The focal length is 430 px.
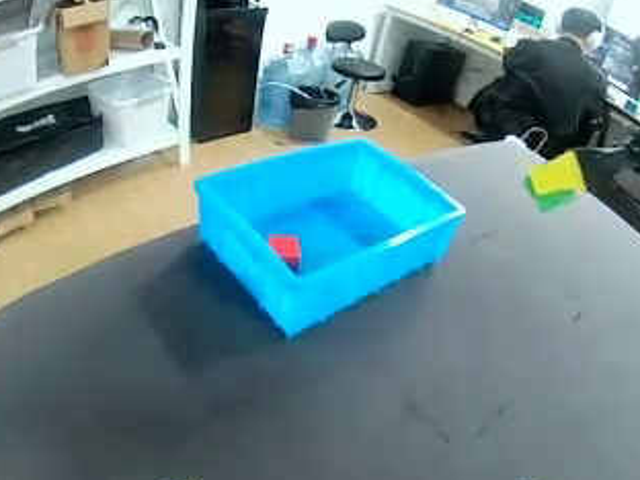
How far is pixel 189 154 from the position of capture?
1.977 metres

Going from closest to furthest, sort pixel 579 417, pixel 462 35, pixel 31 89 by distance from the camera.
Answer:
pixel 579 417 → pixel 31 89 → pixel 462 35

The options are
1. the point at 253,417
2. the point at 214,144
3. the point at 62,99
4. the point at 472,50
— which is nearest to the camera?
the point at 253,417

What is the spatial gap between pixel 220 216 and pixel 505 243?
36.7cm

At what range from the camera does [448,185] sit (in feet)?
2.060

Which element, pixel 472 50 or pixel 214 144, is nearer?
pixel 214 144

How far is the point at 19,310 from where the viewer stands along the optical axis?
1.121ft

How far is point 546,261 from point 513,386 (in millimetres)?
240

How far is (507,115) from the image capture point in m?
1.771

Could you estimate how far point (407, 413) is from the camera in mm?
319

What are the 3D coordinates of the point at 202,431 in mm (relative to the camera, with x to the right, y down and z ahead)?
(-89, 136, 284)

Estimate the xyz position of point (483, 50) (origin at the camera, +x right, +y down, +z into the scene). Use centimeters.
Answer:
(90.4, -116.2, 224.6)

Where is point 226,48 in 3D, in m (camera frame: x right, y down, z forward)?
(-0.437, -0.913, 1.853)

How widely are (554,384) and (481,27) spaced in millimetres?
2913

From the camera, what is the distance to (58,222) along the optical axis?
1509 mm

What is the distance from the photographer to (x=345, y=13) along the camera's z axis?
239.6 cm

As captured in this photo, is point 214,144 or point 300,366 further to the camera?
point 214,144

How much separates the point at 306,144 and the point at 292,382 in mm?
1983

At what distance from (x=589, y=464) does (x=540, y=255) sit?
0.999 ft

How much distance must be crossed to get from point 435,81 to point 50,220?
8.378 feet

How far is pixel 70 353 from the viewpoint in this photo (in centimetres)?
31.7

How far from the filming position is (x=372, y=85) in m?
2.963

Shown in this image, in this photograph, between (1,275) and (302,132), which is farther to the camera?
(302,132)
